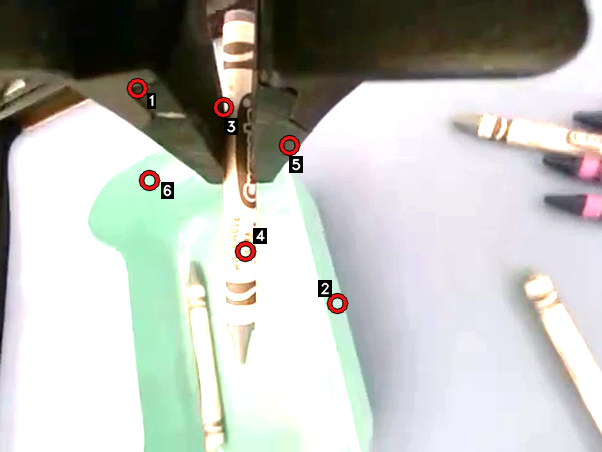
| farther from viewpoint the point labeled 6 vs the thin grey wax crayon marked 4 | point labeled 6 |
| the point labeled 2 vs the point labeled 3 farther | point labeled 2 |
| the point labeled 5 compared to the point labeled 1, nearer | point labeled 1 |
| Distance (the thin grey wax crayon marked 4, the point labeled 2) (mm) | 72 |
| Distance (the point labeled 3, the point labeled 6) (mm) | 110 |
